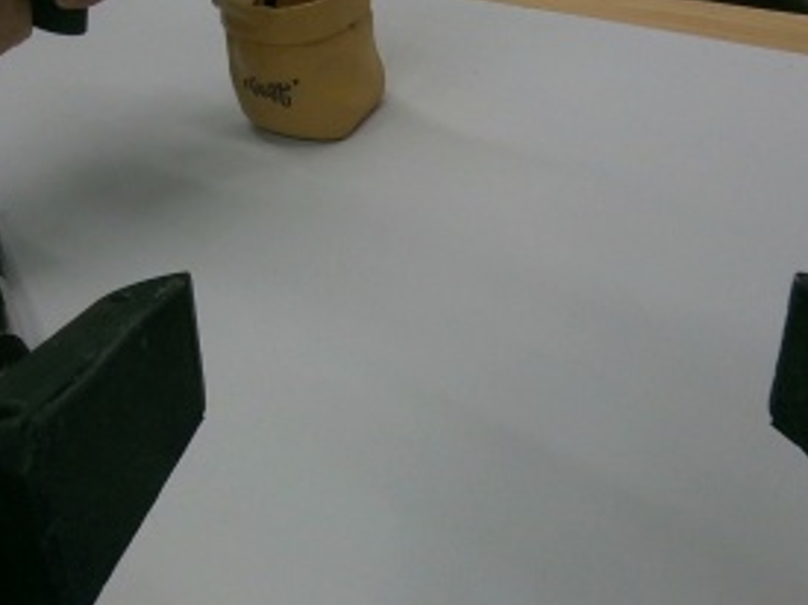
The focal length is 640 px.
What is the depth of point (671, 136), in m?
0.319
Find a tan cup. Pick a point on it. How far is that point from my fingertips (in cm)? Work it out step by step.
Where the fingertips would meet: pixel (478, 306), depth: about 11.2 cm
Tan cup: pixel (301, 45), depth: about 30.9 cm
Ahead = object depth - fingertip depth = 30.9 - 11.2 = 19.7 cm
Right of the fingertips: about -7.0 cm
Down from the fingertips: about -11.2 cm
Straight-line distance = sqrt(ahead^2 + right^2 + down^2) = sqrt(19.7^2 + (-7.0)^2 + (-11.2)^2) = 23.7 cm
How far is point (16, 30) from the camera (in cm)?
27.1
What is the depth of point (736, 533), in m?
0.181
